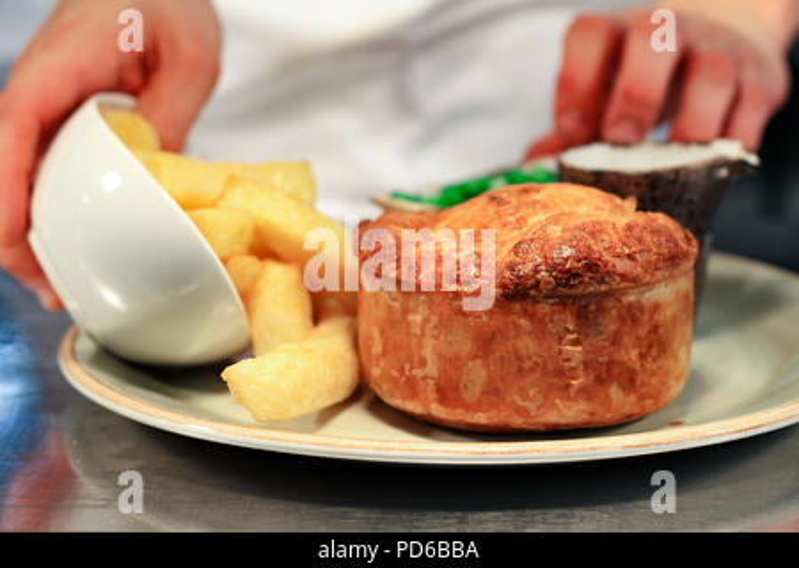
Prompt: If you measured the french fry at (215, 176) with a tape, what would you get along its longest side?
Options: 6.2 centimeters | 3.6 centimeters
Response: 6.2 centimeters

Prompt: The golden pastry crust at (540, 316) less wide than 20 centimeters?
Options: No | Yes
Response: Yes

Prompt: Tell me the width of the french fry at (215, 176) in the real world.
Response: 1.7 centimeters

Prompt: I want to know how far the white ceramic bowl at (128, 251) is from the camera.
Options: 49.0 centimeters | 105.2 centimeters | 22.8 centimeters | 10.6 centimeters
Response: 49.0 centimeters

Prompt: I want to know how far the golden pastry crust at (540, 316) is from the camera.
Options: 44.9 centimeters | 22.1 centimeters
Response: 44.9 centimeters

